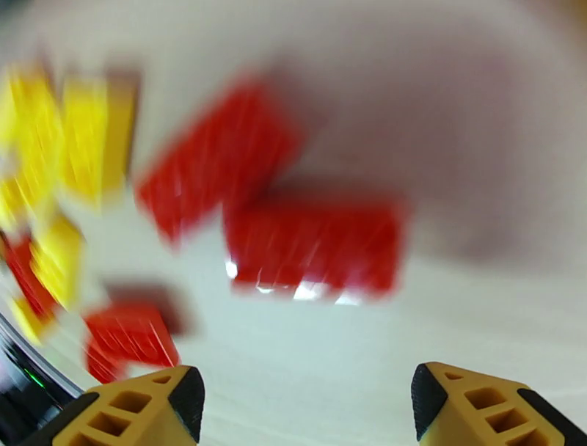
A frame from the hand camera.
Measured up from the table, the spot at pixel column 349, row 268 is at 2.1 cm.
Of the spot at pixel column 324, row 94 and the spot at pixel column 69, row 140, the spot at pixel column 69, row 140 is higher.
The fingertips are 4.6 cm off the table.
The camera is 11.2 cm above the table.
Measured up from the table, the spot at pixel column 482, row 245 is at 0.0 cm.
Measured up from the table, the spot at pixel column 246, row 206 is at 1.6 cm.
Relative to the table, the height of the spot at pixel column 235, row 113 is 1.9 cm.
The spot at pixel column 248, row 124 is 1.9 cm above the table.
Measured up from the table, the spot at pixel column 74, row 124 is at 2.1 cm.
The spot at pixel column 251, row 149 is 2.0 cm above the table.
